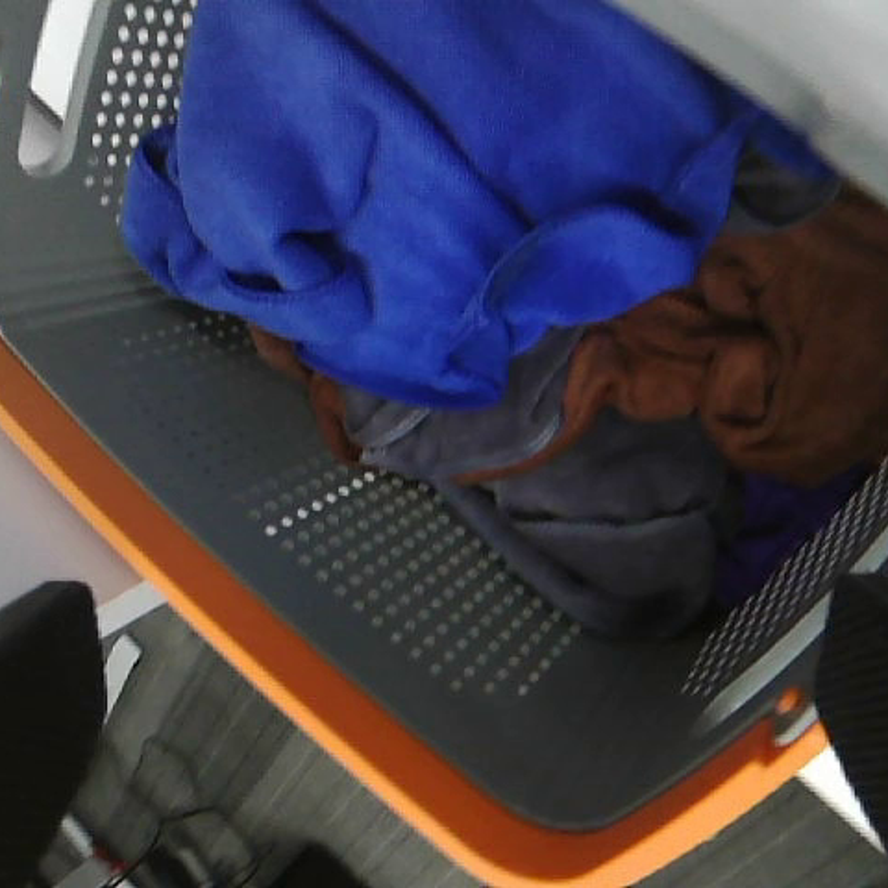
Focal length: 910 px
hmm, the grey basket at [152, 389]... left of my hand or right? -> Left
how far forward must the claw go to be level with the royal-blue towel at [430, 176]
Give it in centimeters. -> 28.8 cm
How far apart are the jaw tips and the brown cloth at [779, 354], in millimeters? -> 300 mm
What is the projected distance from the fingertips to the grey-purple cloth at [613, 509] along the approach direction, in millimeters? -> 262 mm
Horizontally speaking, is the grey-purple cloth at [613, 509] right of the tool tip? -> Yes
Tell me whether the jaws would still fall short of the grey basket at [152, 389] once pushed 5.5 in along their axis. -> Yes
